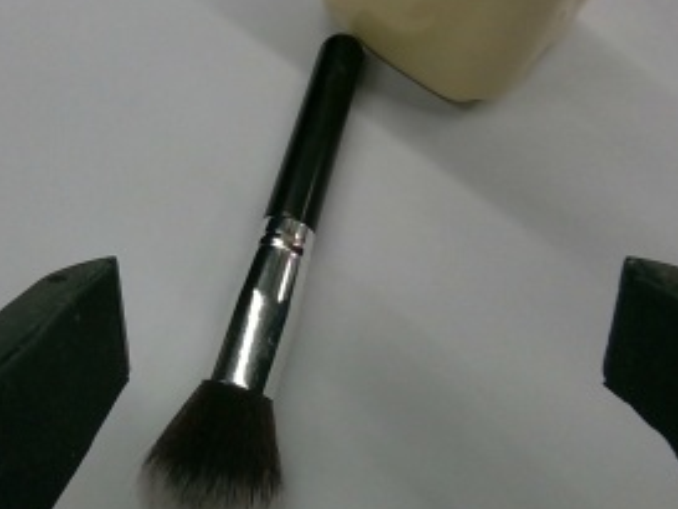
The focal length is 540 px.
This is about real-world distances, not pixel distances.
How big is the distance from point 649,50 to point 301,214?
161 mm

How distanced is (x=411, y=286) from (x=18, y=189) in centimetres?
12.9

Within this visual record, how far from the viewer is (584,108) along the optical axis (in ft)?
0.66

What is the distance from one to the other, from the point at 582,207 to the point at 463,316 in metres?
0.06

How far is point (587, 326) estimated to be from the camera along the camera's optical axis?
0.17 meters

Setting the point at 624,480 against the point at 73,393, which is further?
the point at 624,480

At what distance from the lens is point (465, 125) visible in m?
0.19

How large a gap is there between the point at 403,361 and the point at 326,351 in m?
0.02

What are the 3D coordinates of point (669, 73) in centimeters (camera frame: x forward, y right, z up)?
(21.2, 12.8, 7.0)

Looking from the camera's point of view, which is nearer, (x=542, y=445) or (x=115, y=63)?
(x=542, y=445)

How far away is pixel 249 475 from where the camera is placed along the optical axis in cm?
12.7

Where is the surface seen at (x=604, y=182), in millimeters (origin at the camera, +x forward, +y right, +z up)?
(189, 91, 25)

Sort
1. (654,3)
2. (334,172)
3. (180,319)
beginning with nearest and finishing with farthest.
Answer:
(180,319) → (334,172) → (654,3)

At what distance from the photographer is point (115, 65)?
0.19m

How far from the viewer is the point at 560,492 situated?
148 millimetres

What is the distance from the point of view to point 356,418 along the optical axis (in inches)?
5.96

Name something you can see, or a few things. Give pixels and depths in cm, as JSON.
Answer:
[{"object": "brush", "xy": [269, 309], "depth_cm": 14.6}, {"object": "cup", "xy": [460, 11], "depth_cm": 15.4}]

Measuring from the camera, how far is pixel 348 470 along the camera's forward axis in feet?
0.48
